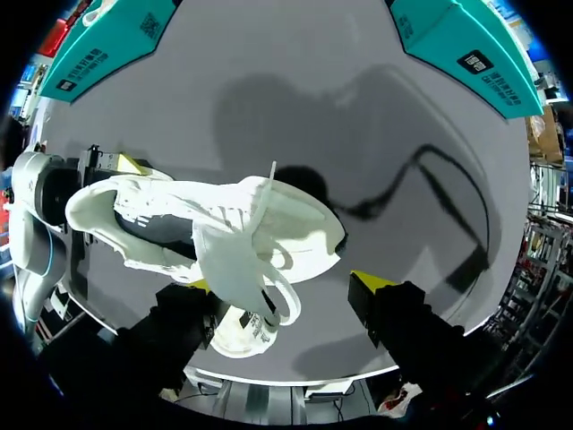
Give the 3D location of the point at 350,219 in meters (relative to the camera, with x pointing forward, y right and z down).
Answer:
(0.214, 0.070, 0.016)

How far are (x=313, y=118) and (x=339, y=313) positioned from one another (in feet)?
0.854

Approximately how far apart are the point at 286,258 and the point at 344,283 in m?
0.115

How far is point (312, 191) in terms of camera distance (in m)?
0.208

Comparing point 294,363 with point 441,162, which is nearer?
point 441,162

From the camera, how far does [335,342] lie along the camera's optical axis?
0.246 meters

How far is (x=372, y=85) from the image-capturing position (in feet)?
0.617

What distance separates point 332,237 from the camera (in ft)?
0.528

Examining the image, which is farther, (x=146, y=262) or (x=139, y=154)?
(x=139, y=154)

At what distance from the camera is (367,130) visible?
0.198 meters

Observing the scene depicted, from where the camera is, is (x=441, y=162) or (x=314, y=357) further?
(x=314, y=357)

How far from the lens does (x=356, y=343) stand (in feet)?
0.816

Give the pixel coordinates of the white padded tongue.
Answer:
(234, 260)

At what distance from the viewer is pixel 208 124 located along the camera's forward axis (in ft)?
0.640

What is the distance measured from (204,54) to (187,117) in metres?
0.101

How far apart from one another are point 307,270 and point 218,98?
21.7 cm

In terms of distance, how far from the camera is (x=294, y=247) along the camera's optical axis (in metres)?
0.157

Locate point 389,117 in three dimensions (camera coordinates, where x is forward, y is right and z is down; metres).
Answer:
(0.195, 0.122, -0.110)
